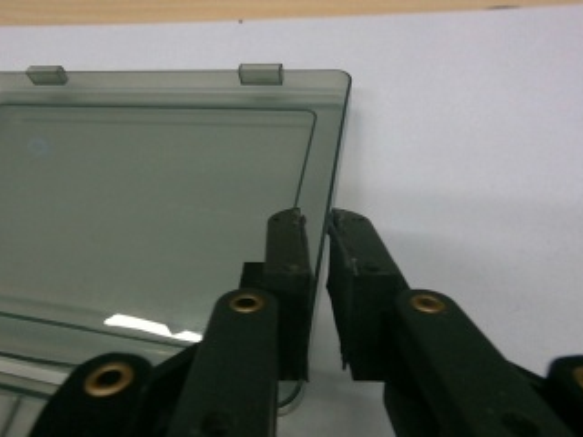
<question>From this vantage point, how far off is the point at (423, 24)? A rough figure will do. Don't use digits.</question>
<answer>twenty centimetres</answer>
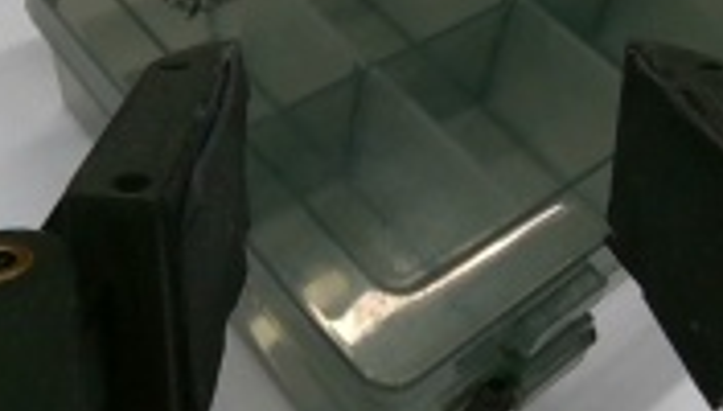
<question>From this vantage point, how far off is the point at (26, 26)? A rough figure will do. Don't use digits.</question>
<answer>twenty-five centimetres</answer>
